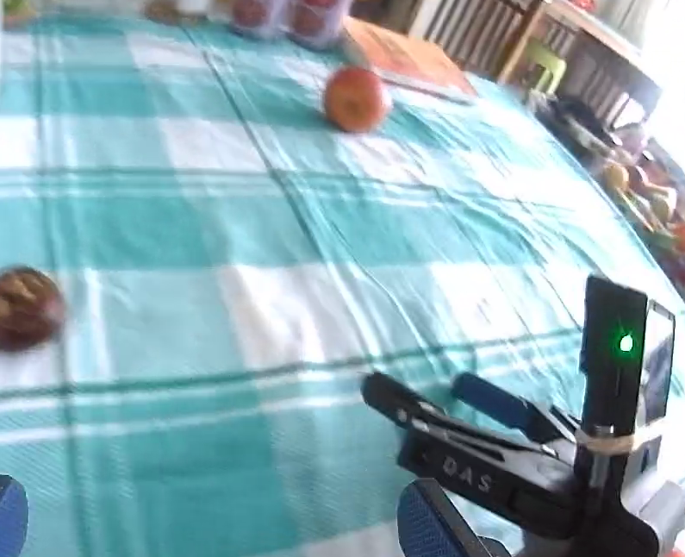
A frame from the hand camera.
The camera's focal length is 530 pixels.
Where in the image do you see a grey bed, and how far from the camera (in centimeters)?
not in this picture
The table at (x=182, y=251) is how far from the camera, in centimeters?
around 32.1 centimetres
